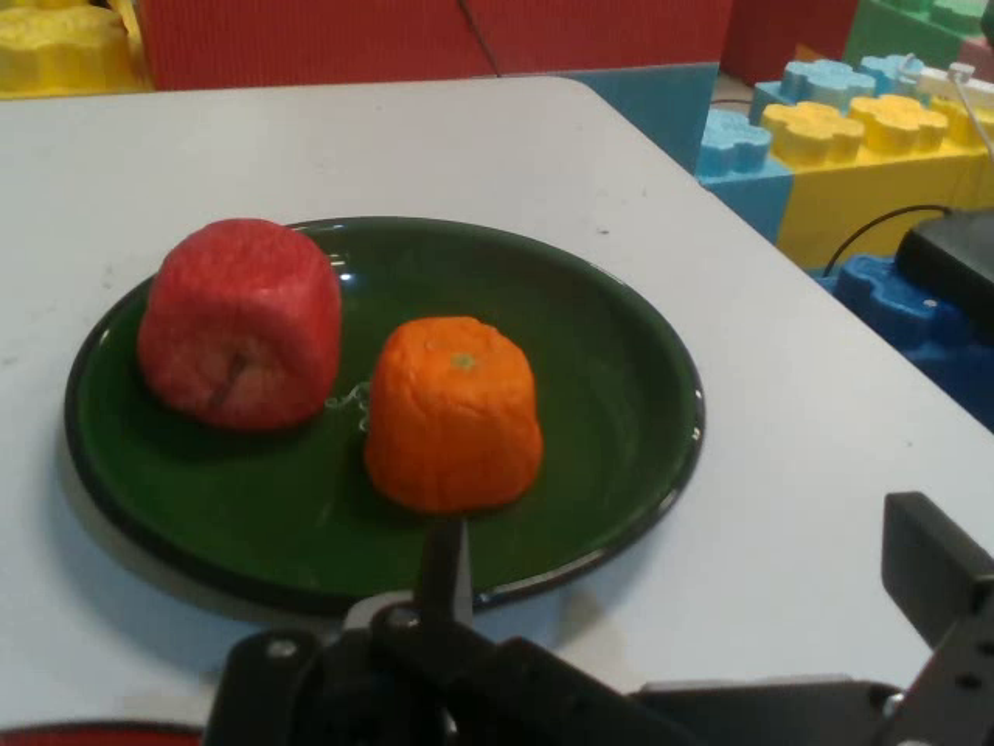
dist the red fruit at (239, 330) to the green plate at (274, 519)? 2.5 inches
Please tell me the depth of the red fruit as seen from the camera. Roughly 12.3 inches.
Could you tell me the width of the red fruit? I'd put it at 2.6 inches.
